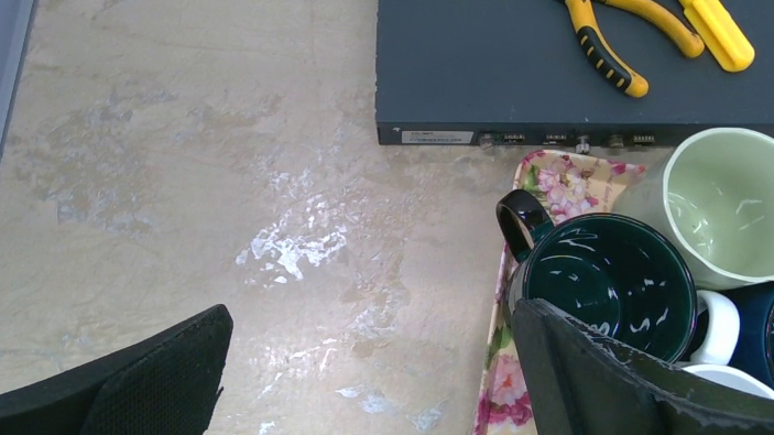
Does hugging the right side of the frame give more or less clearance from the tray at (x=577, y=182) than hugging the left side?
less

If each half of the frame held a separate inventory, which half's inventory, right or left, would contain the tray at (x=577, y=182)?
right

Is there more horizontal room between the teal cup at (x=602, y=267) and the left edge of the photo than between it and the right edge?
yes

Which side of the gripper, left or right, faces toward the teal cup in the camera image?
right

